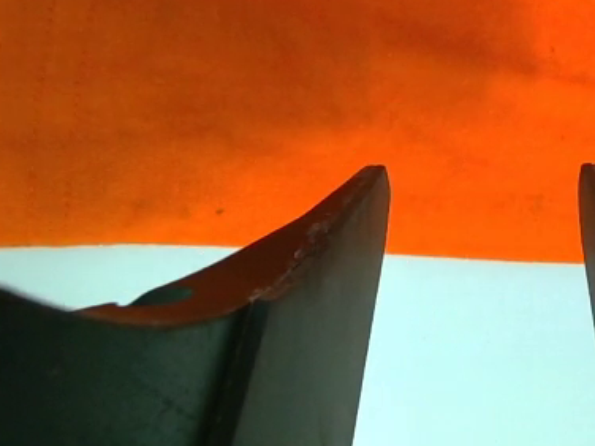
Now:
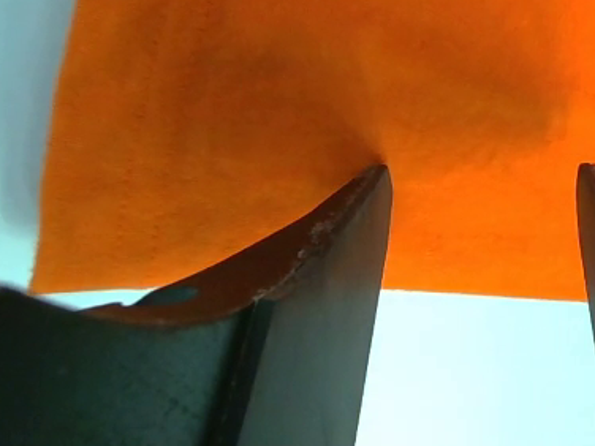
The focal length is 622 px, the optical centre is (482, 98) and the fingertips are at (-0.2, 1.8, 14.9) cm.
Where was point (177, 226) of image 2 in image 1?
[88, 183]
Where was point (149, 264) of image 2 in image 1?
[64, 221]
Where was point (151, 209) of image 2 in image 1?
[60, 167]
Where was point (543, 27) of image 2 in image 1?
out of view
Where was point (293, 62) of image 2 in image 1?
[190, 28]
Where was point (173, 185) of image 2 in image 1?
[81, 145]
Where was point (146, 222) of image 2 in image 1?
[57, 179]
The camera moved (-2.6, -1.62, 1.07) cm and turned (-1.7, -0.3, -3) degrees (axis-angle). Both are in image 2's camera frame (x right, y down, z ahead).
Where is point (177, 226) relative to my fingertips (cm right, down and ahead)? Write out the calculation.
In image 1: (88, 183)
Lens distortion: small
With the camera's turn undone = (88, 183) rotated by (1.7, 0.3, 3) degrees = (90, 144)
Parallax in x = 90 - 177 = -87 px
Pixels from centre = 90 - 482 = -392 px
Depth = (focal length * move right - pixels from centre * move ahead) / parallax = (622 * (-2.6) - (-392) * 1.07) / (-87) = (-1617.2 - (-419.44)) / (-87) = -1197.76 / (-87) = 13.8 cm
Right of the camera = (x - centre x) * depth / focal length = (177 - 482) * 13.8 / 622 = -6.8 cm
Down from the camera = (y - centre y) * depth / focal length = (226 - 98) * 13.8 / 622 = 2.8 cm
Offset = (right, down, depth) - fingertips = (-6.8, 2.8, 13.8) - (-0.2, 1.8, 14.9) = (-6.6, 1.0, -1.1) cm
Between the fingers? no
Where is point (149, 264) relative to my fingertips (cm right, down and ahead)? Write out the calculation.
In image 1: (64, 221)
Lens distortion: small
With the camera's turn undone = (64, 221) rotated by (1.7, 0.3, 3) degrees = (65, 180)
Parallax in x = 65 - 149 = -84 px
Pixels from centre = 65 - 482 = -417 px
Depth = (focal length * move right - pixels from centre * move ahead) / parallax = (622 * (-2.6) - (-417) * 1.07) / (-84) = (-1617.2 - (-446.19)) / (-84) = -1171.01 / (-84) = 13.9 cm
Right of the camera = (x - centre x) * depth / focal length = (149 - 482) * 13.9 / 622 = -7.4 cm
Down from the camera = (y - centre y) * depth / focal length = (264 - 98) * 13.9 / 622 = 3.7 cm
Offset = (right, down, depth) - fingertips = (-7.4, 3.7, 13.9) - (-0.2, 1.8, 14.9) = (-7.2, 1.9, -1.0) cm
Between the fingers? no
